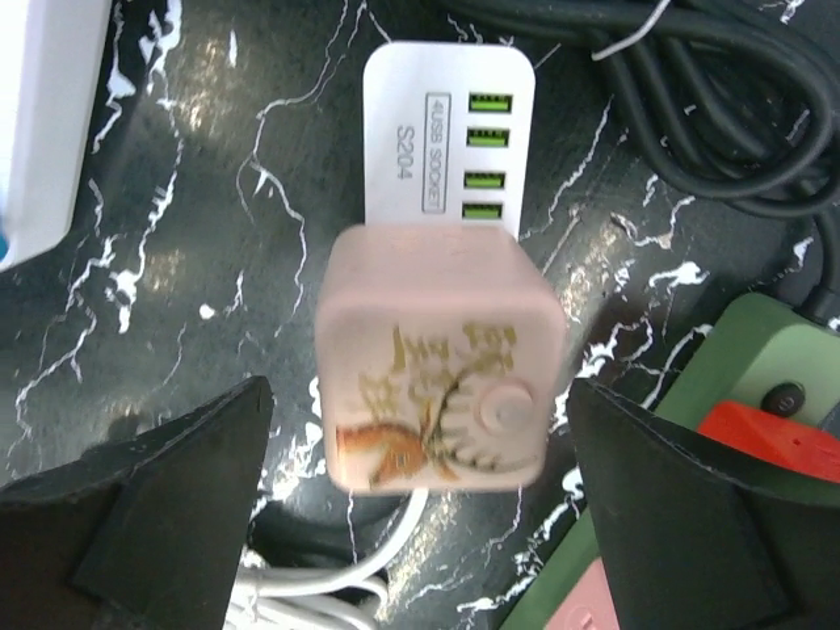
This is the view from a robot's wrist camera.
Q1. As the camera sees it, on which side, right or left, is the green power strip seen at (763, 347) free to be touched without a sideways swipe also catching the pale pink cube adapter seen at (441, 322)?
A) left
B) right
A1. B) right

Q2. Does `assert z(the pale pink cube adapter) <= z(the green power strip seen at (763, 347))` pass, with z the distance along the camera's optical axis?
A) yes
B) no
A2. A) yes

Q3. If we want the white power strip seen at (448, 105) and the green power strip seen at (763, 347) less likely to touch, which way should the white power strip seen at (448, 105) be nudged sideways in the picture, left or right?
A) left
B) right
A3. A) left

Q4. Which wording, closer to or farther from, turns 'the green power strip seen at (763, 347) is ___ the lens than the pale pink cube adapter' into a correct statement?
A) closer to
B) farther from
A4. B) farther from

